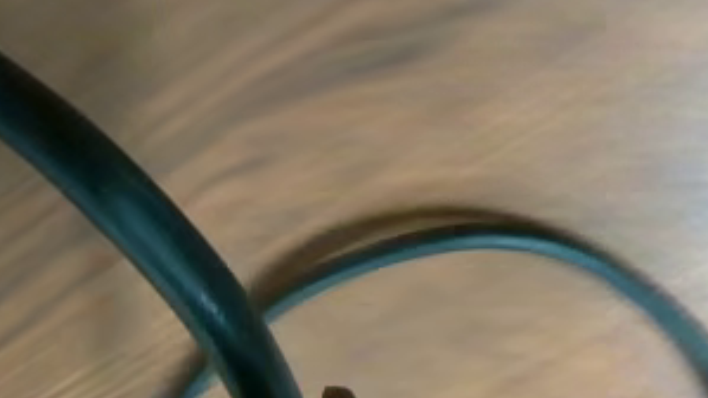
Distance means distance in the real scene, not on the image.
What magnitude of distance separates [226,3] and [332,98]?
31 mm

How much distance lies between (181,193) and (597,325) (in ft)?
0.320

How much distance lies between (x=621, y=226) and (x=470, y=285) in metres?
0.034

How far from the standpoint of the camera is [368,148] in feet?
0.553

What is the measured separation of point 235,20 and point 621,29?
0.261 ft

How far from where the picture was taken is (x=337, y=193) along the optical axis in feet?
0.565

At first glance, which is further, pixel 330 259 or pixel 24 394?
pixel 24 394

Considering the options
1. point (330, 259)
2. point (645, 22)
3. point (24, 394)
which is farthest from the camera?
point (24, 394)

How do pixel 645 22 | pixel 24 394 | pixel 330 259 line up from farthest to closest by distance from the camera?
pixel 24 394 → pixel 330 259 → pixel 645 22

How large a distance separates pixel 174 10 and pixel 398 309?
0.084m

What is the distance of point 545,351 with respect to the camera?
0.577 feet

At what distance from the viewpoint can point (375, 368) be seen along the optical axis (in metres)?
0.183

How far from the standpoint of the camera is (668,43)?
15.5 centimetres

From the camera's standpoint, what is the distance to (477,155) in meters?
0.166

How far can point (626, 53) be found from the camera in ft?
0.512

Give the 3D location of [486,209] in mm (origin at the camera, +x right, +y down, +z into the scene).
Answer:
(28, 2, 169)

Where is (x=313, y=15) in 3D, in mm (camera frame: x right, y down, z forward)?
(-9, -39, 162)

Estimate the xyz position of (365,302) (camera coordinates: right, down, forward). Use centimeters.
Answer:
(0.2, 2.3, 17.9)

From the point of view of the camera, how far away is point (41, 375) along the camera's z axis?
197 mm

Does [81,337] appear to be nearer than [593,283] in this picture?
No

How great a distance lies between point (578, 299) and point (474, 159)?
3.8cm

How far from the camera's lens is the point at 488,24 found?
15.8cm
